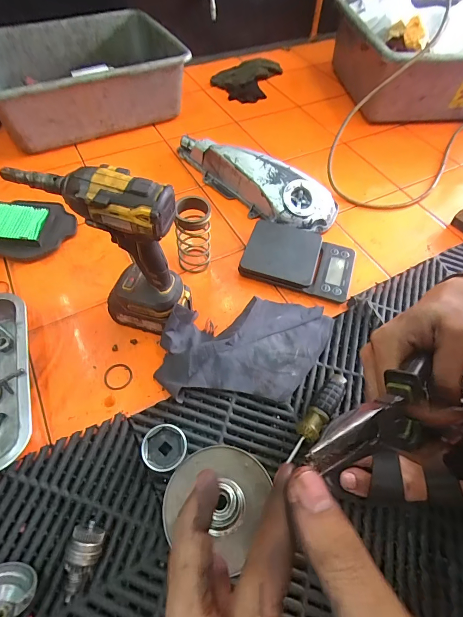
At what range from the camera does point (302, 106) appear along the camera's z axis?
91.4 centimetres

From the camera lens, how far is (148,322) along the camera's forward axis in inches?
19.58

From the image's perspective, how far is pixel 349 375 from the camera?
49.9cm

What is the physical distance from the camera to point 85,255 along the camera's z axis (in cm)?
59.9

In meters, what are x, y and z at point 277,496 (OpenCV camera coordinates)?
(0.018, 0.073, 0.129)

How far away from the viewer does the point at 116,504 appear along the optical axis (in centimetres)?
40.6

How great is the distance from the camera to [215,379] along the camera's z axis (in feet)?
1.538

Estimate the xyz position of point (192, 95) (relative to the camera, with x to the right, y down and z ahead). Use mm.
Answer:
(-106, -579, 908)

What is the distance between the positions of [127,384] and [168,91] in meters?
0.692

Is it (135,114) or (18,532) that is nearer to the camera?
(18,532)

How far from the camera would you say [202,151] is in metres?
0.717

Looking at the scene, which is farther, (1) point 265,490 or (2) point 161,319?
(2) point 161,319

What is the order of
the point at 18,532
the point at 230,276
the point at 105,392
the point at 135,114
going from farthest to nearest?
the point at 135,114, the point at 230,276, the point at 105,392, the point at 18,532

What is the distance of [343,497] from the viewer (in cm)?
40.2

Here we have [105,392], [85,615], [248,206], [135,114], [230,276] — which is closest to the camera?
[85,615]

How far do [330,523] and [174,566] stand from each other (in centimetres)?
6.6

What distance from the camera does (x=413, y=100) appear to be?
80.7 centimetres

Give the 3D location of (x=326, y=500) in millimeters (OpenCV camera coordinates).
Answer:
(35, 71, 123)

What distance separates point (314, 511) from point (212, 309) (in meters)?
0.437

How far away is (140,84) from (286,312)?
0.612 m

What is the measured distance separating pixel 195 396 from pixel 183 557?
336 millimetres

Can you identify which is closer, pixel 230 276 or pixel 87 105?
pixel 230 276

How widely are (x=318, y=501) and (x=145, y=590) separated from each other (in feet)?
1.133
